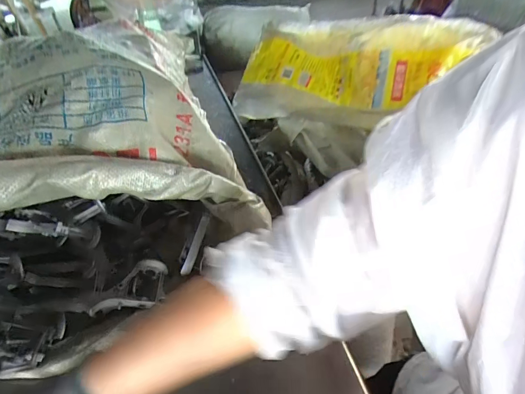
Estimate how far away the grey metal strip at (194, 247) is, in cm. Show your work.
Edges: (207, 212), (184, 275)
Physical size ≈ 9.4 cm
Size in pixels = sqrt((207 - 184)^2 + (275 - 212)^2) = 67 px
Focal length ≈ 330 px
Distance from the camera = focal length * physical size / size in pixels = 330 * 9.4 / 67 = 46.3 cm
